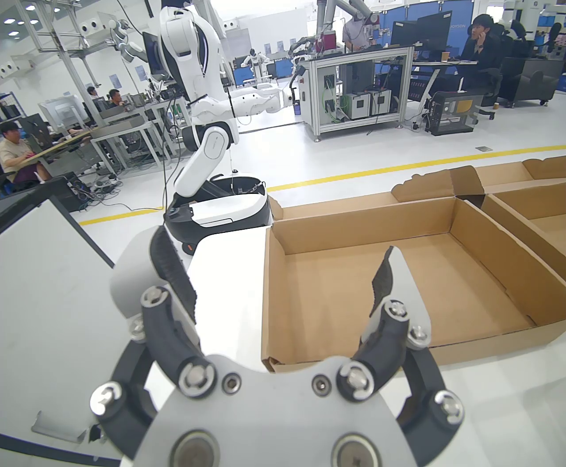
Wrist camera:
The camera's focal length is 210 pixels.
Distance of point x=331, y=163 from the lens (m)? 2.371 m
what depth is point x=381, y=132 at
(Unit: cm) 282.3 cm
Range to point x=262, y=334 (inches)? 8.2 in
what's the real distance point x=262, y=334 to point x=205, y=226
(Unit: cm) 117.9 cm
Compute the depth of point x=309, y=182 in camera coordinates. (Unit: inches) 83.4 in
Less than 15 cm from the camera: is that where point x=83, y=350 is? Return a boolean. false
